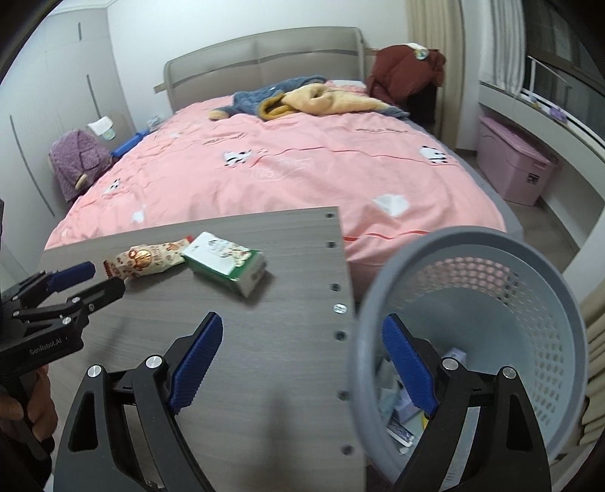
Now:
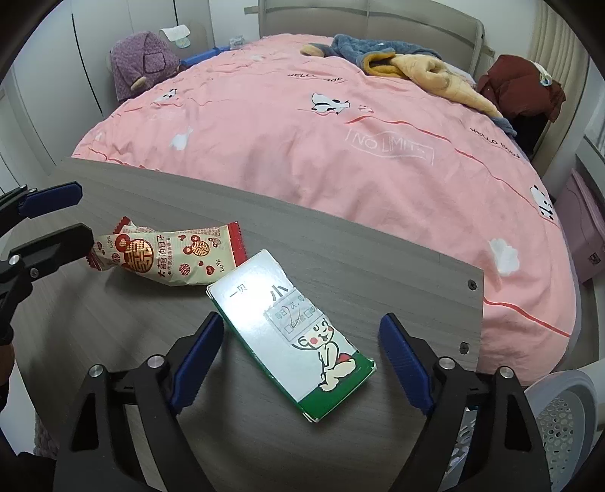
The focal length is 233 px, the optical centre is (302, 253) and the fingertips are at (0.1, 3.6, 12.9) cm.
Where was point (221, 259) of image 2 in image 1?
[186, 250]
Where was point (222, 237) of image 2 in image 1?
[184, 242]
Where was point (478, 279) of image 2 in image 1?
[333, 211]
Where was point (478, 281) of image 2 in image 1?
[333, 212]
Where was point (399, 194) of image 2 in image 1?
[294, 197]
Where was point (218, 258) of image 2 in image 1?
[185, 249]
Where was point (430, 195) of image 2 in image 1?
[315, 189]
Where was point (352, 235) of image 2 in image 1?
[255, 218]
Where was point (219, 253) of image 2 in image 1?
[185, 247]
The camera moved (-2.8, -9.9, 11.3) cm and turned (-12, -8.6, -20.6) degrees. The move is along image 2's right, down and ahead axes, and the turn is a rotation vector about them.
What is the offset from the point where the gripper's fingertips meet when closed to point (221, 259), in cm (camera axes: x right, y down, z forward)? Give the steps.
Same point in image 1: (186, 250)
Lens distortion: too large to triangulate
Estimated depth ≈ 13.6 cm
Right of the camera ≈ -4.9 cm
Down from the camera ≈ 0.3 cm
Offset = (right, down, depth) - fingertips = (-4.9, 0.3, 13.6) - (0.1, 3.6, 12.9) = (-5.0, -3.3, 0.7) cm
Would the fingertips close on that exact spot? no
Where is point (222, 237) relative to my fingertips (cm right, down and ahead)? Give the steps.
Same point in image 1: (184, 242)
Lens distortion: too large to triangulate
Estimated depth ≈ 14.9 cm
Right of the camera ≈ -5.4 cm
Down from the camera ≈ -1.1 cm
Offset = (right, down, depth) - fingertips = (-5.4, -1.1, 14.9) - (0.1, 3.6, 12.9) = (-5.5, -4.7, 2.0) cm
Would the fingertips close on that exact spot? no
